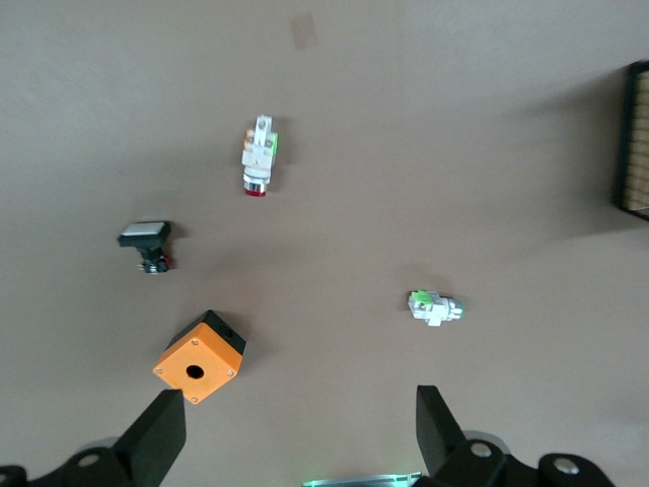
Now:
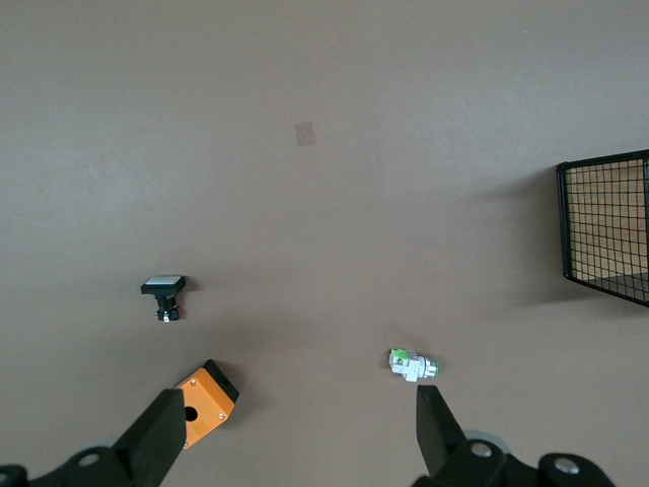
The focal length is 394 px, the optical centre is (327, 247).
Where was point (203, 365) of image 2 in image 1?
[203, 318]
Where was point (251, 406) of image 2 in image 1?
[261, 352]
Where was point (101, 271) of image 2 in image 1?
[67, 219]
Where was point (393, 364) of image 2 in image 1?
[415, 309]
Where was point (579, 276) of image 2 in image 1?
[631, 206]
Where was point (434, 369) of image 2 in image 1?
[459, 311]
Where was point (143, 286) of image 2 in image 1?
[121, 238]
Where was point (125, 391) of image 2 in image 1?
[120, 345]
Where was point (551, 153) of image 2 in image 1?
[622, 50]
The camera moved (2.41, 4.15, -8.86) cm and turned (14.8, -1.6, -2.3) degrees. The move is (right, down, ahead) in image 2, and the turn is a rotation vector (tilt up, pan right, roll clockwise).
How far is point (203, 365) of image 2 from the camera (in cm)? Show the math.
Same point in image 1: (203, 318)
Lens distortion: small
Without the rotation = (203, 318) rotated by (-14.8, 1.6, 2.3) degrees = (200, 424)
Disparity in y = 424 − 365 = 59 px
Pixels from centre = 424 − 247 = 177 px
Depth = (focal length × move down − pixels from centre × move ahead) ÷ disparity = (394 × 4.15 − 177 × (-8.86)) ÷ 59 = (1635.1 − (-1568.22)) ÷ 59 = 3203.32 ÷ 59 = 54.3 cm
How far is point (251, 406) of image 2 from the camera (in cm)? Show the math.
Same point in image 1: (261, 352)
Lens distortion: small
Without the rotation = (261, 352) rotated by (-14.8, 1.6, 2.3) degrees = (259, 468)
Disparity in y = 468 − 406 = 62 px
Pixels from centre = 468 − 247 = 221 px
Depth = (focal length × move down − pixels from centre × move ahead) ÷ disparity = (394 × 4.15 − 221 × (-8.86)) ÷ 62 = (1635.1 − (-1958.06)) ÷ 62 = 3593.16 ÷ 62 = 58.0 cm
